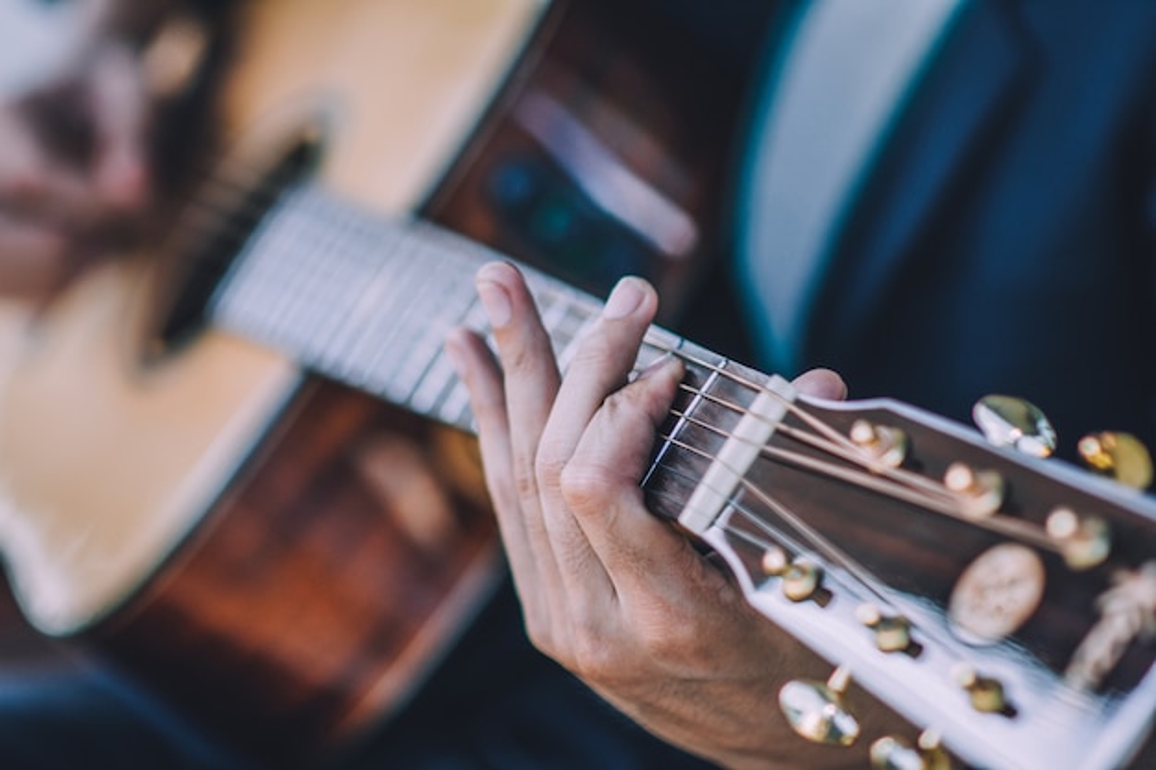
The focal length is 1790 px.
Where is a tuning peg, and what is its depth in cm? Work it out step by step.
Position in the image: (1014, 425)
Edge pixels: (975, 405), (1055, 445)
Span in pixels = sqrt((1055 - 975)^2 + (445 - 405)^2) = 89 px
Physical span ≈ 2.1 cm
Depth = focal length * physical span / span in pixels = 1790 * 2.1 / 89 = 42.2 cm
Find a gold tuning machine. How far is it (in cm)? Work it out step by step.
Position in the image: (820, 709)
Edge pixels: (787, 682), (857, 737)
Span in pixels = sqrt((857 - 787)^2 + (737 - 682)^2) = 89 px
Physical span ≈ 2.2 cm
Depth = focal length * physical span / span in pixels = 1790 * 2.2 / 89 = 44.2 cm
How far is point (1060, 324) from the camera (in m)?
0.617
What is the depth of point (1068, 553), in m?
0.402
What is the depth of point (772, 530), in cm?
45.3
